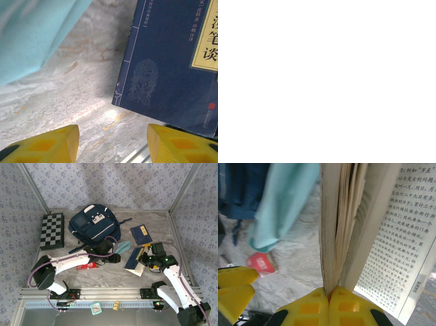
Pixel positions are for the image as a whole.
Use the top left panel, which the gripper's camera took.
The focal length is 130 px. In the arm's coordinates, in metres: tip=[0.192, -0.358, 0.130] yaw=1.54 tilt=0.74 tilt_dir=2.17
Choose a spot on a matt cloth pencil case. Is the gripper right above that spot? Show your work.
Matt cloth pencil case: pixel (30, 34)
Going straight down, the gripper lands at: (62, 103)
Offset right in the image ~ -0.043 m
Offset up in the image ~ 0.070 m
Image right, in the arm's axes = (cos(yaw), sin(yaw)) = (cos(1.54), sin(1.54)) = (0.031, 1.000)
Image up, in the arm's axes = (-sin(yaw), cos(yaw)) = (-1.000, 0.031)
Move = offset right * image right + offset up * image up = -0.043 * (0.031, 1.000) + 0.070 * (-1.000, 0.031) = (-0.071, -0.041) m
Target = tip + move = (0.192, -0.358) + (-0.071, -0.041) = (0.121, -0.399) m
Distance to move = sqrt((-0.071)**2 + (-0.041)**2) = 0.082 m
Lined up (within 0.02 m)? 0.082 >= 0.02, so no
